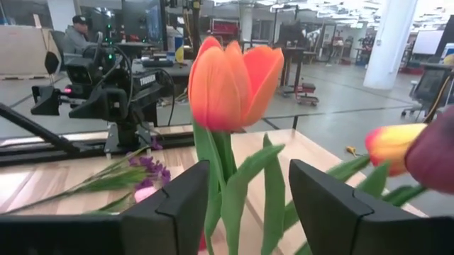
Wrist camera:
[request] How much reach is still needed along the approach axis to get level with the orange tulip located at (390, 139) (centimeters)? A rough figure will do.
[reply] 4
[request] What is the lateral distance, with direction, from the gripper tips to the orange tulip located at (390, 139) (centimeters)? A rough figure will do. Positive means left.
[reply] -9
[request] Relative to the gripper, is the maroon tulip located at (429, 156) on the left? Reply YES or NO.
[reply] NO
